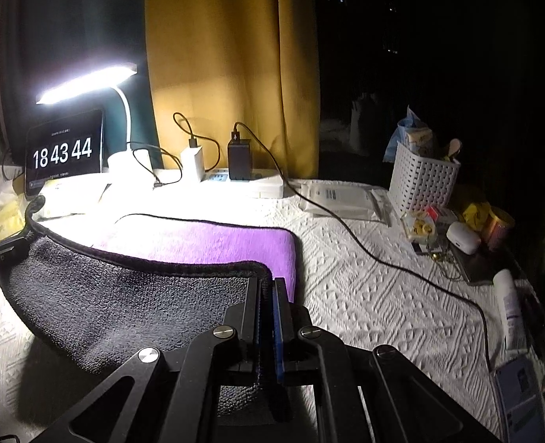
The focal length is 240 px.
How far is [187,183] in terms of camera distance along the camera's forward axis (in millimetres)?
418

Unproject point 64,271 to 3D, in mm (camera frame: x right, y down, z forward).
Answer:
(-201, 49, 168)

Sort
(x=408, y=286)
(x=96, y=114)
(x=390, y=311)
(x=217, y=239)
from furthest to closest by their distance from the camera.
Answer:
(x=96, y=114) → (x=217, y=239) → (x=408, y=286) → (x=390, y=311)

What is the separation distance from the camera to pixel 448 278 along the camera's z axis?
0.851 feet

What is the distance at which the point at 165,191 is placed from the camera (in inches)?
17.05

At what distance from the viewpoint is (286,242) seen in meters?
0.32

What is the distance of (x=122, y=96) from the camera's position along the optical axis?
0.32m

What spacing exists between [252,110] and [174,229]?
24.8 centimetres

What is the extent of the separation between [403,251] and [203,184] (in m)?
0.35

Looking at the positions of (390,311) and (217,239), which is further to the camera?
(217,239)

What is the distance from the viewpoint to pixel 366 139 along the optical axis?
0.43 meters

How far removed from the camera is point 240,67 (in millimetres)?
351

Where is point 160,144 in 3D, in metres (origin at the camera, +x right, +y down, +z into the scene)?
(-0.242, -0.167, 0.470)

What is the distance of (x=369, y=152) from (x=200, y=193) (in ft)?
1.10

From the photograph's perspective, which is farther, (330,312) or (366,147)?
(366,147)

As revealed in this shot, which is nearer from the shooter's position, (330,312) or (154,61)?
(330,312)

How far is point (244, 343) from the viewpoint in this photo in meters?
0.07

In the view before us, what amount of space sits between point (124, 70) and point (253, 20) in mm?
218

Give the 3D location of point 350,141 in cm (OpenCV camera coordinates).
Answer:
(15.1, -15.5, 43.8)

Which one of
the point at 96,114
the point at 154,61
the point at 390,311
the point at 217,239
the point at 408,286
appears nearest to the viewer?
the point at 390,311

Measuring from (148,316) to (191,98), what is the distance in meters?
0.39

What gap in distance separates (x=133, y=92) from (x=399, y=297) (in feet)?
1.92

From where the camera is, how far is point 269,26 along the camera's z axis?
29.4 centimetres
